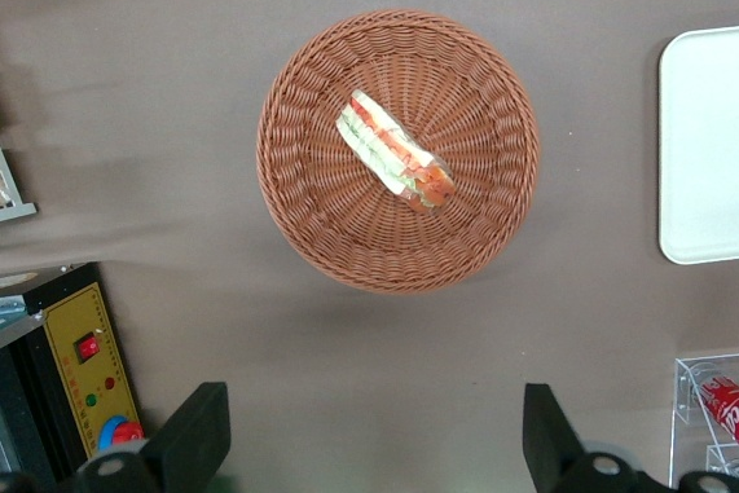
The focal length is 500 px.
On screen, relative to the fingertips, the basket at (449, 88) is higher.
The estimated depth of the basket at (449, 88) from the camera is 22 inches.
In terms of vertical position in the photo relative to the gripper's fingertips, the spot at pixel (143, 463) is further down.
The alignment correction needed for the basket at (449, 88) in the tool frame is 2 inches right and 6 inches up.
